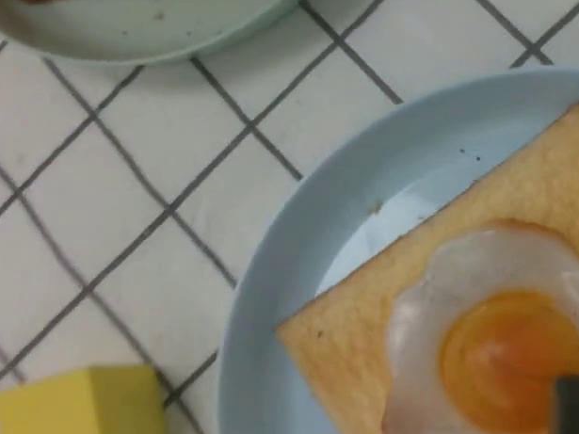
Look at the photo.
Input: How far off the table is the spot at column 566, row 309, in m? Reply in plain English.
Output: It's 0.021 metres up.
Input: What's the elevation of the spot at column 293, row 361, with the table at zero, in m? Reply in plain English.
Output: It's 0.016 metres up.
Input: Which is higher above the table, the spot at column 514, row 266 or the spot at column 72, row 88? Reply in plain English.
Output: The spot at column 514, row 266 is higher.
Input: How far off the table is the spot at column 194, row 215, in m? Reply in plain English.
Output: Its height is 0.000 metres.
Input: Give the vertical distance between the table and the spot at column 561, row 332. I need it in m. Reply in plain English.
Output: Its height is 0.023 metres.
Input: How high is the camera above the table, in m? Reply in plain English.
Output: It's 0.248 metres up.
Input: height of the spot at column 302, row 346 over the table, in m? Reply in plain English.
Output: It's 0.016 metres up.
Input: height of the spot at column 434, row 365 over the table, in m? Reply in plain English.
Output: It's 0.019 metres up.
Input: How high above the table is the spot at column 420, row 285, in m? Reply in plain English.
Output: It's 0.019 metres up.
